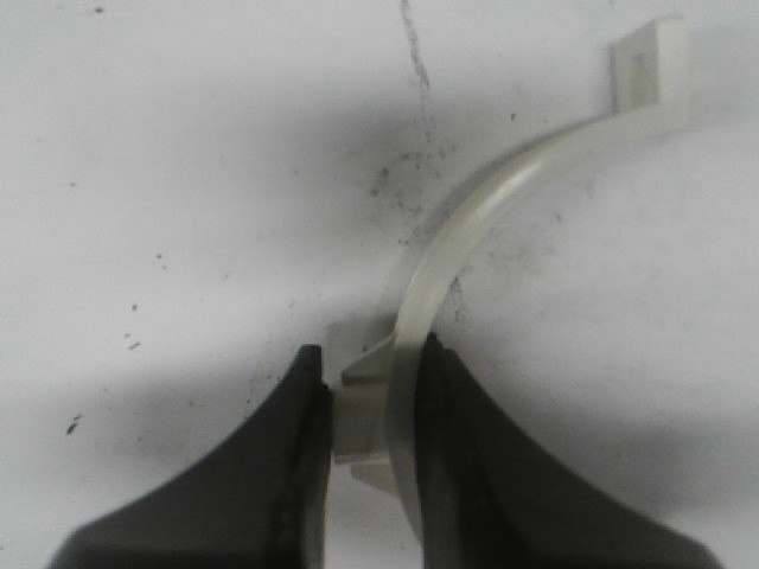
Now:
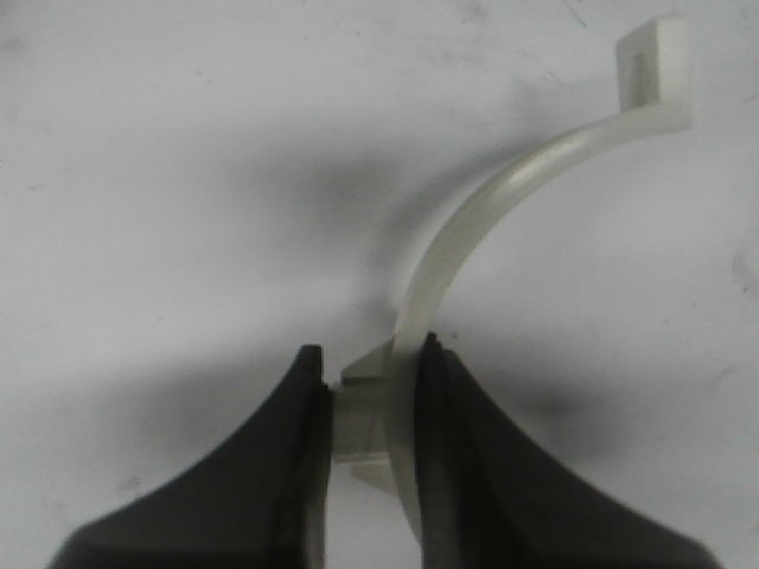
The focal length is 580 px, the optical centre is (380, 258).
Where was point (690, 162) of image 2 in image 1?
out of view
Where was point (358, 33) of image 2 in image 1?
out of view
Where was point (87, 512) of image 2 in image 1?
out of view
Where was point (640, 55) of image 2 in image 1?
moved
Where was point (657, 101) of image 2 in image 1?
moved
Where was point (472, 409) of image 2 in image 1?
on the gripper
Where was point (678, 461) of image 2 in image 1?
out of view
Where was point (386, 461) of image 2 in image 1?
moved
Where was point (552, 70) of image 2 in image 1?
out of view
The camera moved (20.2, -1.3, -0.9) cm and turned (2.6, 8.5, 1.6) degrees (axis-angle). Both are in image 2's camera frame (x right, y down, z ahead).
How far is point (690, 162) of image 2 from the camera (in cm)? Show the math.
In image 1: out of view, so can't triangulate
Depth ~ 18.2 cm
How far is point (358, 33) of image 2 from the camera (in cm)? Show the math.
In image 1: out of view, so can't triangulate
Depth ~ 16.9 cm
